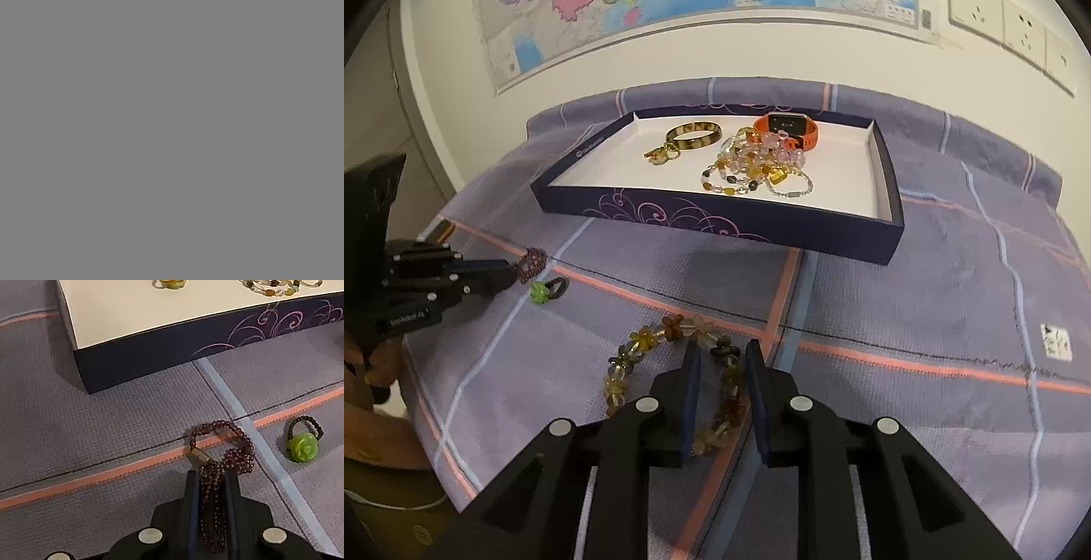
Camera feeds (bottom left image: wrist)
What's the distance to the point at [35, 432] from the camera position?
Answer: approx. 5.8 inches
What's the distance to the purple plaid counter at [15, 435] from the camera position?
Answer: approx. 5.8 inches
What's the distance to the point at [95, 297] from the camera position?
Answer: approx. 8.8 inches
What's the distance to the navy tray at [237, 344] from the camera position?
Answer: approx. 7.1 inches
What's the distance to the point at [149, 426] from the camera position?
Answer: approx. 5.9 inches
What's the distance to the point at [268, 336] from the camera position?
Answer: approx. 7.4 inches
